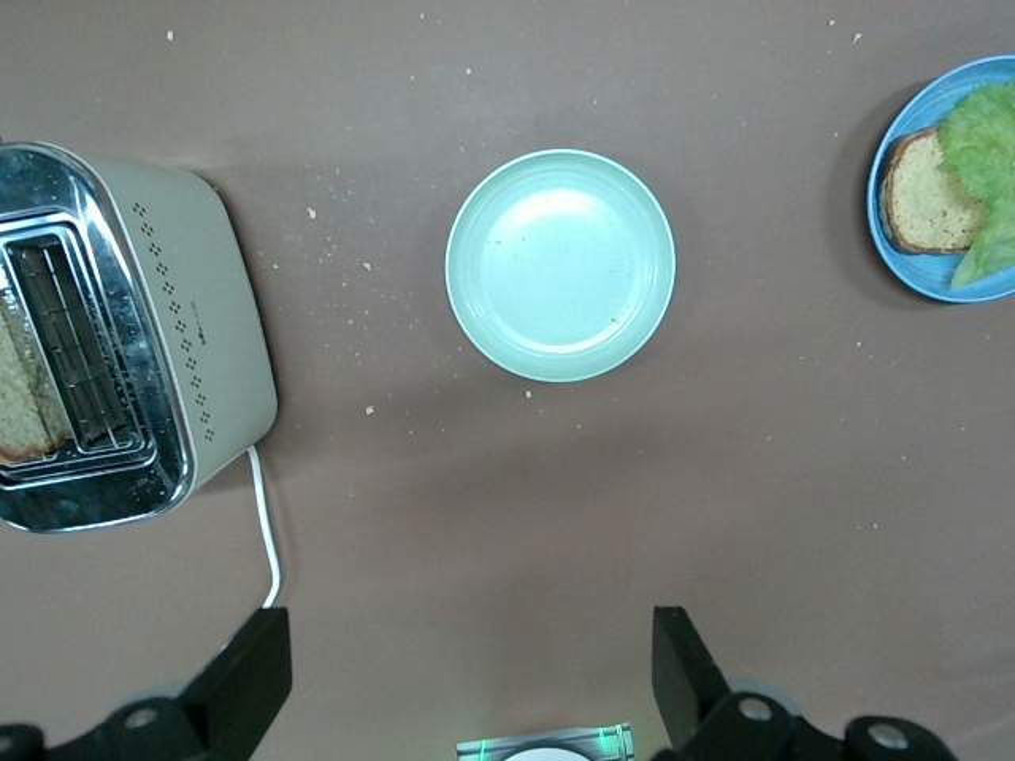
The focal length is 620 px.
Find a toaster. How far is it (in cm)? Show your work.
Position in the image: (138, 384)
Opposite edges: (138, 164), (138, 517)
Apparent size = 517 − 164 = 353 px
Physical size ≈ 24.4 cm
Distance from the camera = focal length × physical size ÷ apparent size = 620 × 24.4 ÷ 353 = 42.9 cm
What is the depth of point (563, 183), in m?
0.526
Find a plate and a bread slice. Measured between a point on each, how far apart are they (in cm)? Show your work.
Plate: at (562, 249), depth ≈ 54.4 cm
Bread slice: at (928, 213), depth ≈ 52.5 cm
Offset across the image ≈ 31.6 cm
Depth offset = 54.4 − 52.5 = 1.9 cm
Total distance = √(offset across the image² + depth offset²) = √(31.6² + 1.9²) = 31.7 cm
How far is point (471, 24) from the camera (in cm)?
50.4
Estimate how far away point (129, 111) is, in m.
0.519
